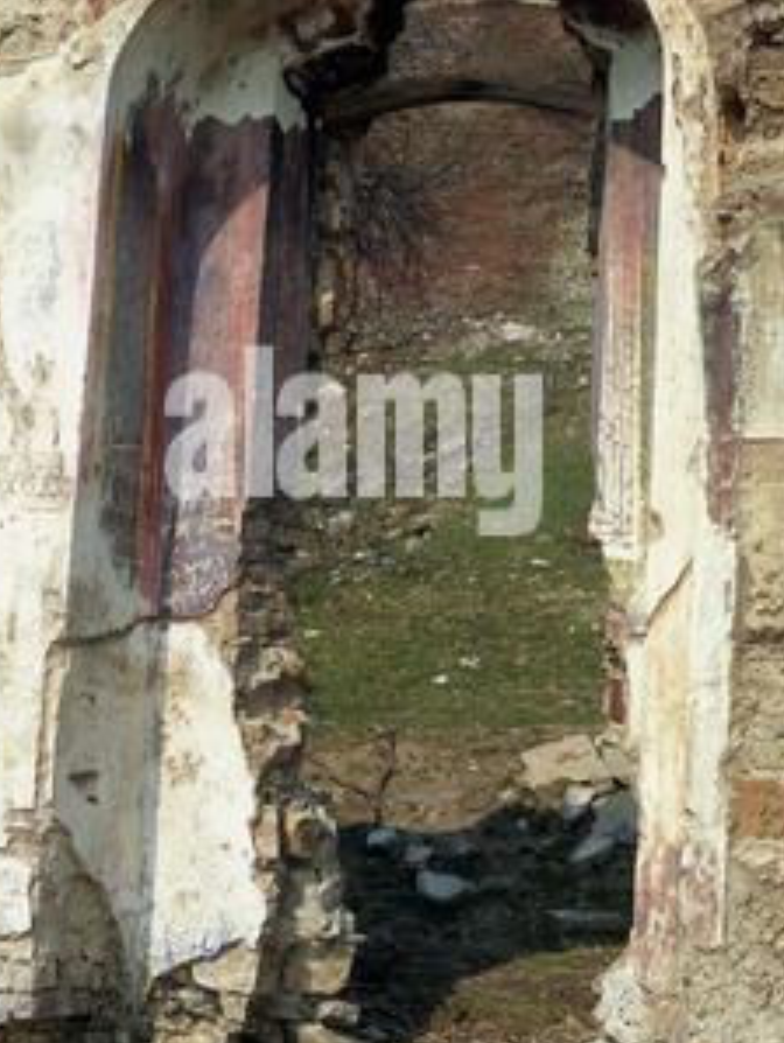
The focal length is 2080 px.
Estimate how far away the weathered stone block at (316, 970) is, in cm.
564.8
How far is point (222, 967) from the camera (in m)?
5.49
